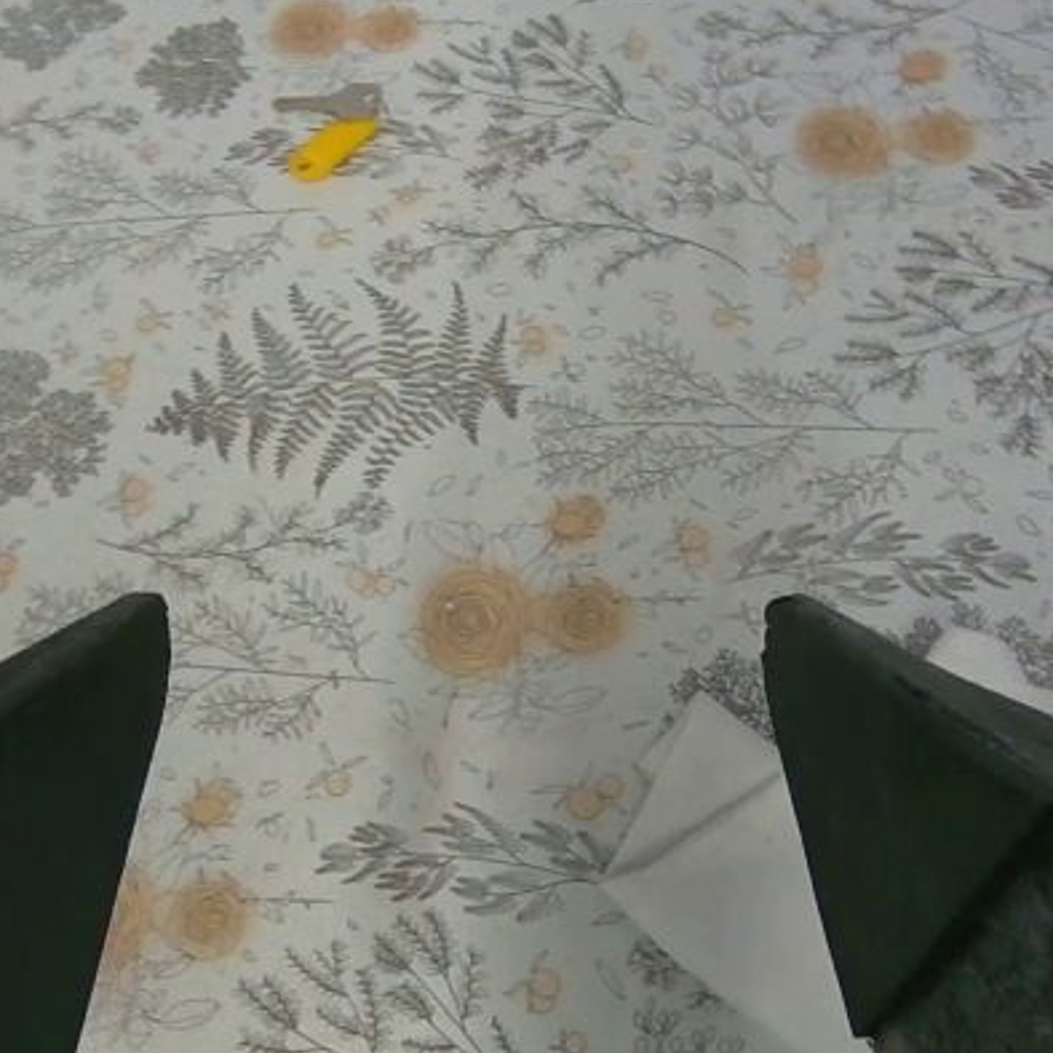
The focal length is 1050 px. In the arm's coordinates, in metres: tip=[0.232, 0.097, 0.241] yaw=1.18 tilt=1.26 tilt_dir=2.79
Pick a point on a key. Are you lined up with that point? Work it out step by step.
Key: at (356, 102)
Where the gripper would land, going straight down: (556, 792)
Gap right in the image ≈ -0.083 m
Gap up in the image ≈ 0.314 m
Image right, in the arm's axes = (cos(yaw), sin(yaw)) = (cos(1.18), sin(1.18)) = (0.381, 0.925)
Image up, in the arm's axes = (-sin(yaw), cos(yaw)) = (-0.925, 0.381)
Move = gap right × image right + gap up × image up = -0.083 × (0.381, 0.925) + 0.314 × (-0.925, 0.381) = (-0.322, 0.043) m
New position = tip + move = (0.232, 0.097) + (-0.322, 0.043) = (-0.090, 0.140) m
Length of the move = √((-0.322)² + 0.043²) = 0.325 m
Lined up (within 0.02 m)? 0.325 ≥ 0.02, so no
